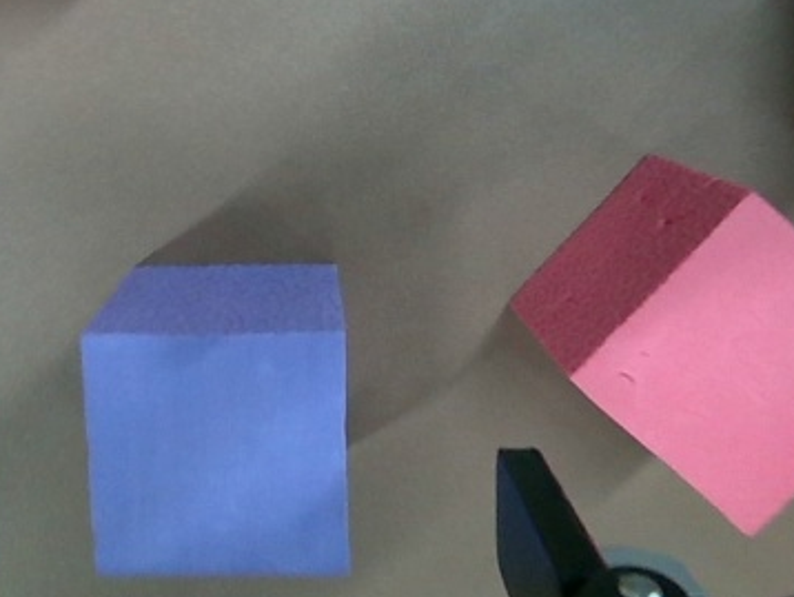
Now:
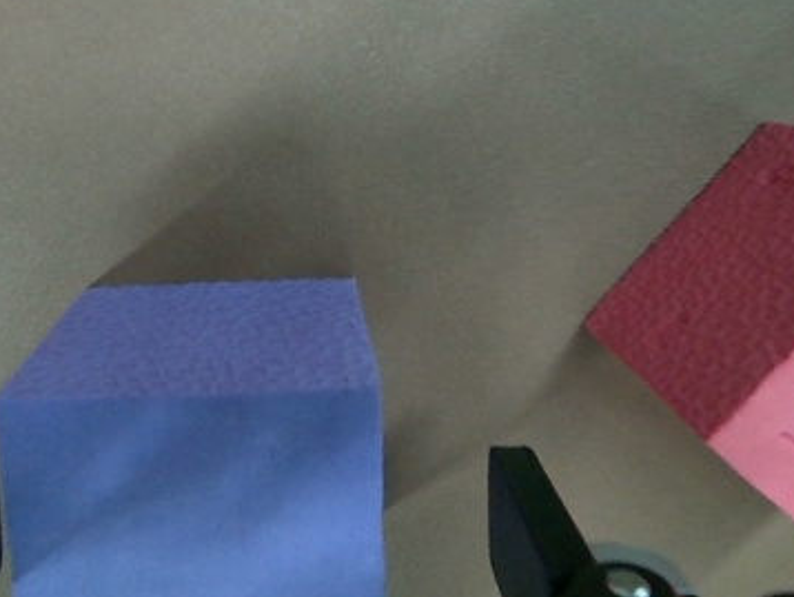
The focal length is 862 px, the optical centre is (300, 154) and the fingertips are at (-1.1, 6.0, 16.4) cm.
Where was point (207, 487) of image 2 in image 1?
[225, 400]
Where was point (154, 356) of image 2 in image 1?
[189, 311]
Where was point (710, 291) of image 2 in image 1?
[591, 279]
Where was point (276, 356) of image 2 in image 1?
[275, 313]
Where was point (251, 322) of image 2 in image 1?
[258, 292]
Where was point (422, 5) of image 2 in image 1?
[391, 61]
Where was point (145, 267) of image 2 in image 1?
[179, 252]
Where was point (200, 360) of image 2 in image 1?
[222, 315]
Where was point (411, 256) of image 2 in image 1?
[379, 249]
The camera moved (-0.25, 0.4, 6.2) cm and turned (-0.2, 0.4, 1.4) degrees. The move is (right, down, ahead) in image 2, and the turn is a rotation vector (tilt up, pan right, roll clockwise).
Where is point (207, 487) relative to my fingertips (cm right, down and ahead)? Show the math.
Same point in image 1: (225, 400)
Lens distortion: small
Corrected for the turn = (225, 400) rotated by (0.2, -0.4, -1.4) degrees = (225, 399)
Parallax in y = 399 − 487 = -88 px
Pixels from centre = 399 − 154 = 245 px
Depth = (focal length × move down − pixels from centre × move ahead) ÷ parallax = (862 × 0.4 − 245 × 6.2) ÷ (-88) = (344.8 − 1519) ÷ (-88) = -1174.2 ÷ (-88) = 13.3 cm
Right of the camera = (x − centre x) × depth ÷ focal length = (207 − 300) × 13.3 ÷ 862 = -1.4 cm
Down from the camera = (y − centre y) × depth ÷ focal length = (487 − 154) × 13.3 ÷ 862 = 5.1 cm
From the fingertips = (right, down, depth) − fingertips = (-1.4, 5.1, 13.3) − (-1.1, 6.0, 16.4) = (-0.3, -0.9, -3.1) cm
If I closed now, would that point be between the fingertips? maybe
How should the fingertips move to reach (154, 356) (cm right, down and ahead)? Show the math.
Same point in image 1: (189, 311)
Lens distortion: small
Corrected for the turn = (189, 311) rotated by (0.2, -0.4, -1.4) degrees = (187, 311)
Parallax in y = 311 − 356 = -45 px
Pixels from centre = 311 − 154 = 157 px
Depth = (focal length × move down − pixels from centre × move ahead) ÷ parallax = (862 × 0.4 − 157 × 6.2) ÷ (-45) = (344.8 − 973.4) ÷ (-45) = -628.6 ÷ (-45) = 14.0 cm
Right of the camera = (x − centre x) × depth ÷ focal length = (154 − 300) × 14.0 ÷ 862 = -2.4 cm
Down from the camera = (y − centre y) × depth ÷ focal length = (356 − 154) × 14.0 ÷ 862 = 3.3 cm
From the fingertips = (right, down, depth) − fingertips = (-2.4, 3.3, 14.0) − (-1.1, 6.0, 16.4) = (-1.3, -2.7, -2.4) cm
If I closed now, would that point be between the fingertips? no
